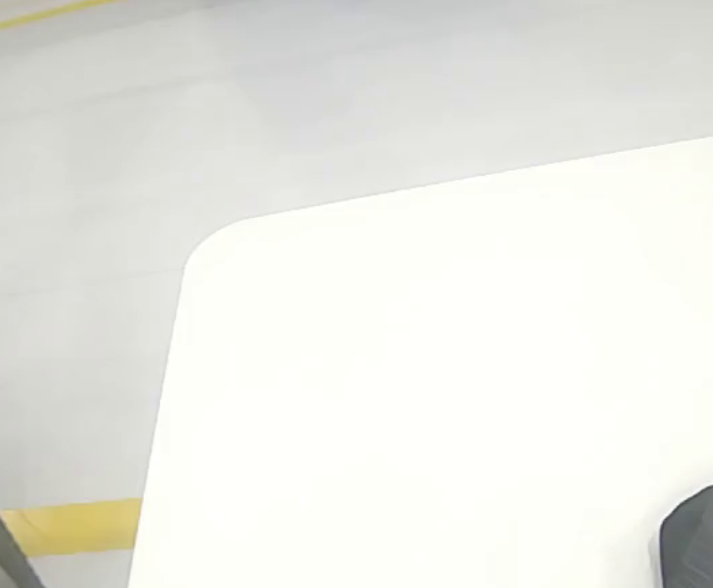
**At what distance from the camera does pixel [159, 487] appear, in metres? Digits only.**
0.374

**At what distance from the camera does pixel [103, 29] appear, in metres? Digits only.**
2.760

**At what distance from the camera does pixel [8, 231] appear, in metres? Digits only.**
1.877

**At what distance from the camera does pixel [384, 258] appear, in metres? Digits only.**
0.478

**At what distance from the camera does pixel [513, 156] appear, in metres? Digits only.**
1.681

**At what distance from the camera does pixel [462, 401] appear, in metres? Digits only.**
0.373

